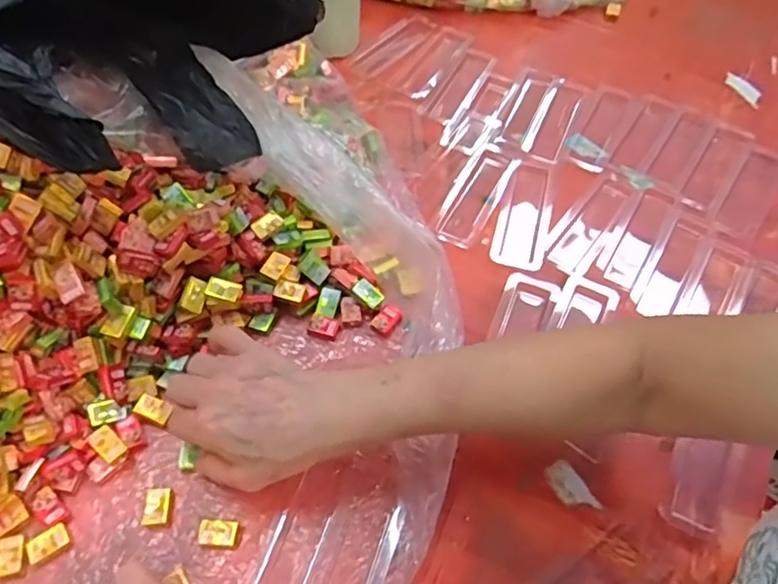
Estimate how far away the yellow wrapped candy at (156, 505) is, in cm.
42.5
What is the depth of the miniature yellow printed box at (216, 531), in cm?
41.7
